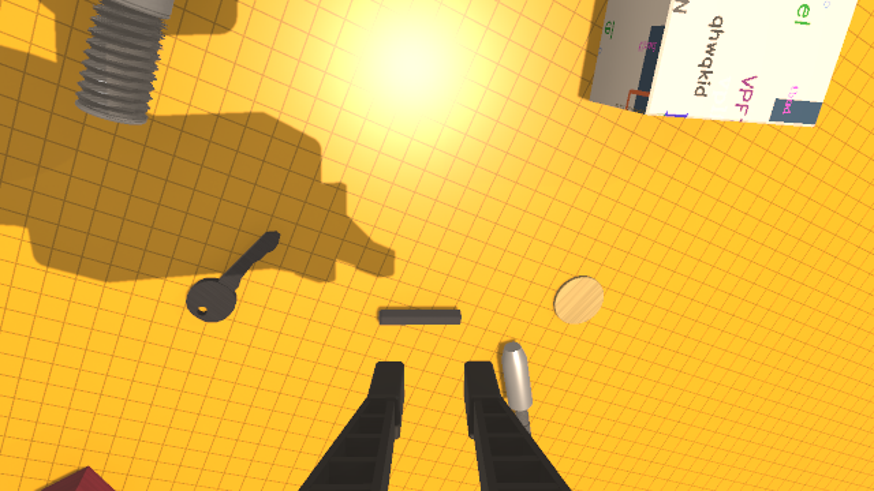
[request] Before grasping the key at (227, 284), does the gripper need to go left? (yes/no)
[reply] yes
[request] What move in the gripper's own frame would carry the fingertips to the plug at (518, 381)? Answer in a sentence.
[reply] 4.0 centimeters to the right, 4.4 centimeters down and 9.3 centimeters forward to get there.
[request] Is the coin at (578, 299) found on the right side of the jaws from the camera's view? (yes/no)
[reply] yes
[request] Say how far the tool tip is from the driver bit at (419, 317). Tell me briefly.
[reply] 8.2 centimeters from the fingertips.
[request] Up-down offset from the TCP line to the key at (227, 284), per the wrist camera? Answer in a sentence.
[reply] Move 1.2 centimeters up.
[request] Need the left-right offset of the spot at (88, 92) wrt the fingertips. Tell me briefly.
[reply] Roughly 10.1 centimeters to the left for the spot at (88, 92).
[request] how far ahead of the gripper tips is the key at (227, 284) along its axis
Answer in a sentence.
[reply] It's 6.5 centimeters.
